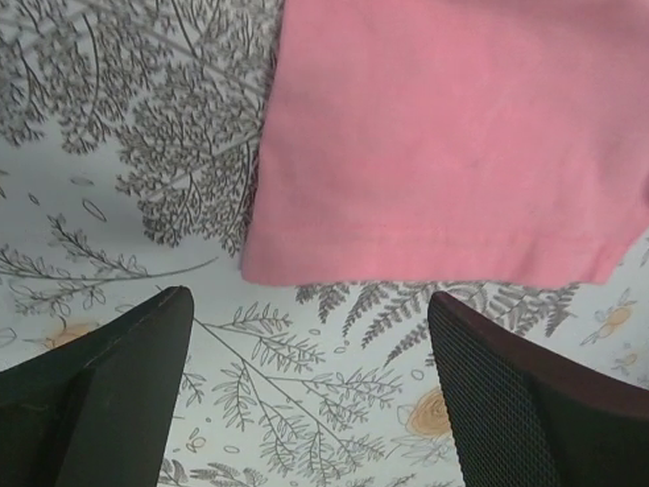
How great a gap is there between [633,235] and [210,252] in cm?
18.0

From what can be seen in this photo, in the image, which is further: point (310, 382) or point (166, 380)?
point (310, 382)

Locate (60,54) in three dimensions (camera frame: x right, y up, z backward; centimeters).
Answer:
(-6.7, 4.8, -12.7)

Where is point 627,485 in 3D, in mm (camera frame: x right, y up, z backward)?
(33, -26, -57)

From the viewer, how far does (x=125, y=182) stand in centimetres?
15.0

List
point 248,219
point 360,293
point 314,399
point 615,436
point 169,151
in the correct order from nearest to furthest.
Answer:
point 615,436 → point 169,151 → point 248,219 → point 360,293 → point 314,399

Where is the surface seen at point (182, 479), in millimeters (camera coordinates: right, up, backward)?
(-63, -106, -230)

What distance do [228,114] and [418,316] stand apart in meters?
0.118

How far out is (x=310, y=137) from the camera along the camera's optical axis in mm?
159

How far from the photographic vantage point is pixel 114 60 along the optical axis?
0.432ft

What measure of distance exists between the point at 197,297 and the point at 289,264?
34mm

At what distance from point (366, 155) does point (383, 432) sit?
14.9 centimetres

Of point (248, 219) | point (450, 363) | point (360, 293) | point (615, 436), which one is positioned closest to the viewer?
point (615, 436)

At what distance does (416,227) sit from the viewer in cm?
18.9

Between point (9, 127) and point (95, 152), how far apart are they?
0.022m

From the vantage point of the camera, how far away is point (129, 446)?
0.331 feet

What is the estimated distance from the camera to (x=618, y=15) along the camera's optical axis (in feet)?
0.529

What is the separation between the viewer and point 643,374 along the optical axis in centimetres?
30.0

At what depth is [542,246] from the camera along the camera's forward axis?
211 mm

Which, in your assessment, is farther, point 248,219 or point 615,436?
point 248,219

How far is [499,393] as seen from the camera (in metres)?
0.092

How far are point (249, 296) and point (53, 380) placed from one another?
10.8cm

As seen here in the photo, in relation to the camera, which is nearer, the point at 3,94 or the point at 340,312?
the point at 3,94
